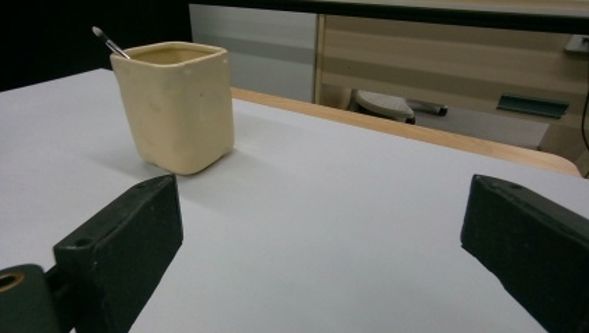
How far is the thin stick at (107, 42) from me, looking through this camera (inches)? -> The camera is 10.1 inches from the thin stick at (107, 42).
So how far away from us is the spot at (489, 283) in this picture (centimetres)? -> 19.9 centimetres from the camera.
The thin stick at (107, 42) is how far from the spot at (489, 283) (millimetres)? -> The distance is about 347 millimetres.
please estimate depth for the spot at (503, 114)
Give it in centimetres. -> Estimated at 122.8 centimetres.
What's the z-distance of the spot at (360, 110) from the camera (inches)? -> Roughly 80.5 inches from the viewpoint.
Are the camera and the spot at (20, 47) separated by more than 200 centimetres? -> No
